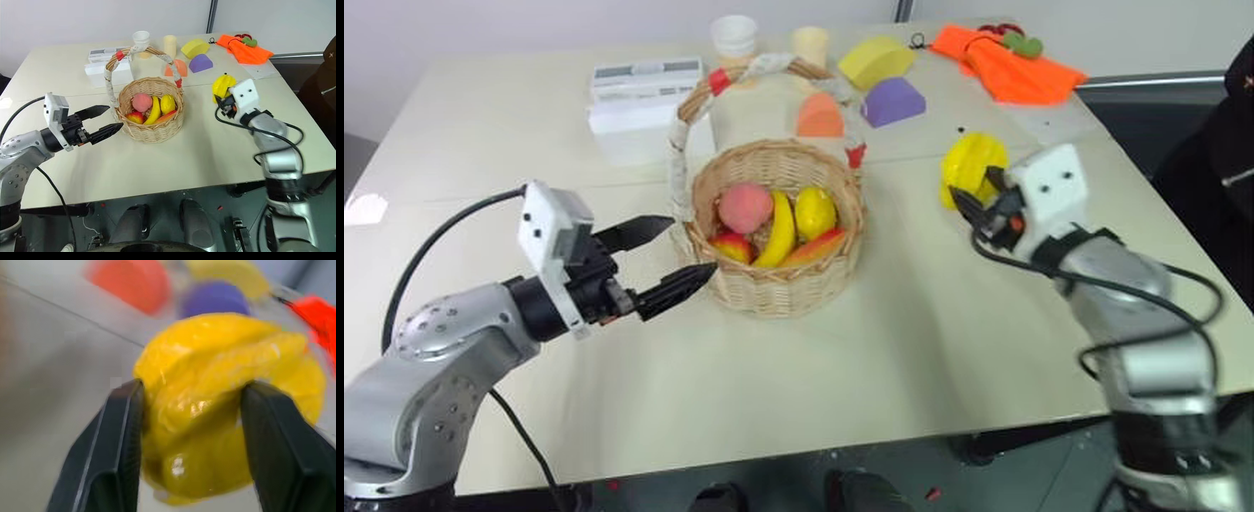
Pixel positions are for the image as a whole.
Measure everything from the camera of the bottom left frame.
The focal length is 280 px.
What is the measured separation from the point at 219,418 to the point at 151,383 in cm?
2.5

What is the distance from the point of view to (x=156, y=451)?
0.306 feet

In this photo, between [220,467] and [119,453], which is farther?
[220,467]

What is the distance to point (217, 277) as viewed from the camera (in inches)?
16.52

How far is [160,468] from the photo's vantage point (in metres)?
0.094

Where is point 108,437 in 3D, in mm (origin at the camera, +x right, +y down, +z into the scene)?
(-14, 12, 66)

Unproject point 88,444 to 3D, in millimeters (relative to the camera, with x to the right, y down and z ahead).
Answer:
(-18, 13, 65)

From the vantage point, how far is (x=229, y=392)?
0.289 feet

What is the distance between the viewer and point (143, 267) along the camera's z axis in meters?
0.309

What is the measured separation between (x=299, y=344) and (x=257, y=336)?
0.015 metres

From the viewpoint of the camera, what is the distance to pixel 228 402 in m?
0.090

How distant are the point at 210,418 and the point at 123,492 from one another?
0.037 meters

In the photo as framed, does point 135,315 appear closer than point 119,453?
No

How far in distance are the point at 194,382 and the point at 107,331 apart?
20.8 cm

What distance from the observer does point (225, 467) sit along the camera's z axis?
9.5cm

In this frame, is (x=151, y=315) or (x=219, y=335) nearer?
(x=219, y=335)

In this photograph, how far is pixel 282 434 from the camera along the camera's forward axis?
0.217 feet
